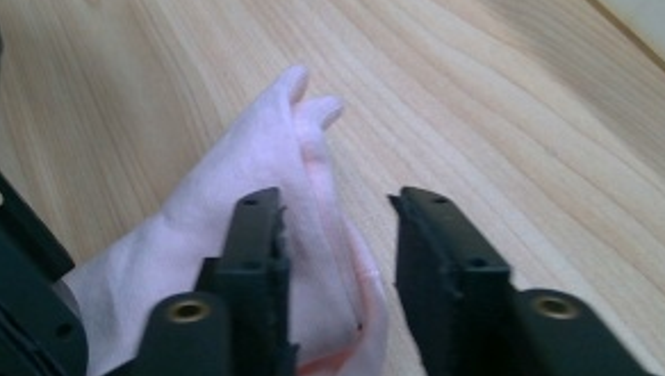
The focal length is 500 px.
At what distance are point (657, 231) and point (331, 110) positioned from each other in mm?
113

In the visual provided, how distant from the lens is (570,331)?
60 mm

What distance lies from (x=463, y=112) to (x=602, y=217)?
0.176 ft

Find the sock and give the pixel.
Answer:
(237, 194)

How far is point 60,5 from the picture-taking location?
7.13 inches

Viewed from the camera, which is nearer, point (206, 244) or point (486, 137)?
point (206, 244)

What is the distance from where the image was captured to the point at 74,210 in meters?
0.138

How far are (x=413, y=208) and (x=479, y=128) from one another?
94mm

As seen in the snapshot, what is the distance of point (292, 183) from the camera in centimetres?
9.6

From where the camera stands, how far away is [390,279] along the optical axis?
0.130 metres

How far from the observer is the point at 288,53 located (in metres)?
0.179

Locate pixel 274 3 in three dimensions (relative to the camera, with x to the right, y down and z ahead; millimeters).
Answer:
(-23, -72, 193)

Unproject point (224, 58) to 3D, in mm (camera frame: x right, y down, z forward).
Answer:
(-39, -46, 175)

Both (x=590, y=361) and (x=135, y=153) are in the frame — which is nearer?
(x=590, y=361)

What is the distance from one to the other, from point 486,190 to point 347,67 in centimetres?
6.5

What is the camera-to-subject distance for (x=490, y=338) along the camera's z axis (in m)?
0.069

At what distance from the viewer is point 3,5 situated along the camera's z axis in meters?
0.179

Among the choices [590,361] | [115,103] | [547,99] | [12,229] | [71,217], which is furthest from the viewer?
[547,99]
